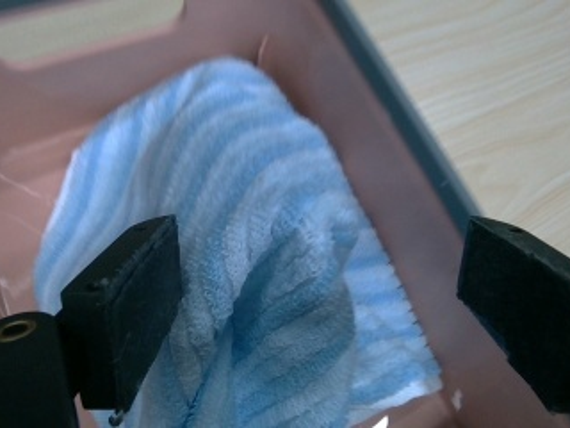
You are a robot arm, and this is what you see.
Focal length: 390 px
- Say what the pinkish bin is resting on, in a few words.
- a light wood-look surface
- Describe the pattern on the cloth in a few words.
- light and darker blue stripes
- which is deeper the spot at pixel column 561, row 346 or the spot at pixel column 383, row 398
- the spot at pixel column 383, row 398
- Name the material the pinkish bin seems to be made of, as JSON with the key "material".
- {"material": "plastic"}
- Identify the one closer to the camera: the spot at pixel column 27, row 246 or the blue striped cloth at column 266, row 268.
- the blue striped cloth at column 266, row 268
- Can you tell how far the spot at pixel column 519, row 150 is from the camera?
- 25.8cm
